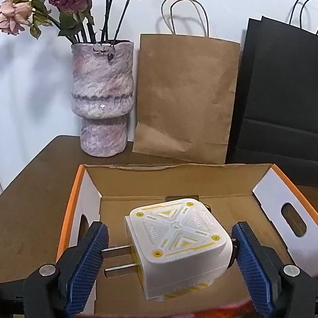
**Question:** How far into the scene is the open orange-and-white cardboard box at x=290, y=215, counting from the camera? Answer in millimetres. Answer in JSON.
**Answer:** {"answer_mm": 309}

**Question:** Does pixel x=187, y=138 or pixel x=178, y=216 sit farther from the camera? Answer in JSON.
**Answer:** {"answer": "pixel x=187, y=138"}

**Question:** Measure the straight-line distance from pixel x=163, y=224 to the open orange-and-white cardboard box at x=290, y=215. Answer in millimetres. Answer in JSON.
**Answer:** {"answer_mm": 292}

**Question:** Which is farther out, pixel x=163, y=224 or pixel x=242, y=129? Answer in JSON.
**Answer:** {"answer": "pixel x=242, y=129"}

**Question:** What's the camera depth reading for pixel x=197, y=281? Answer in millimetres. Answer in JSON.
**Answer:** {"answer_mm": 102}

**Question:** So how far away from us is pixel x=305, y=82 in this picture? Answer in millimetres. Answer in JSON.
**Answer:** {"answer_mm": 349}

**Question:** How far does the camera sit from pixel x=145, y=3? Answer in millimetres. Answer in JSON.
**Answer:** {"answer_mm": 407}

